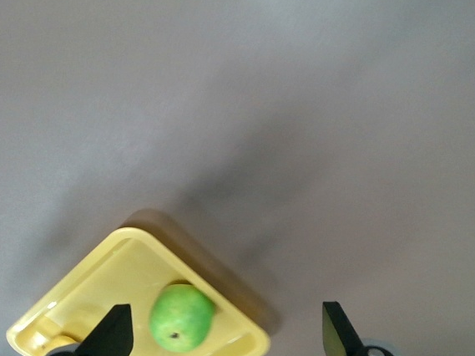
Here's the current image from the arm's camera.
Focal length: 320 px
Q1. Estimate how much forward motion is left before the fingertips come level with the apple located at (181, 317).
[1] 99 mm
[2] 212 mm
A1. 2

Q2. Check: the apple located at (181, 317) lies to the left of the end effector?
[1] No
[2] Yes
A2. 2

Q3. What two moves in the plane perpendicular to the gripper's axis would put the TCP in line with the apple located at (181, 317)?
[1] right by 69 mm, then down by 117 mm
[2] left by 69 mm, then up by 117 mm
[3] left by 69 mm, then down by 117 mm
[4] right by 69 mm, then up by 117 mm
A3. 3

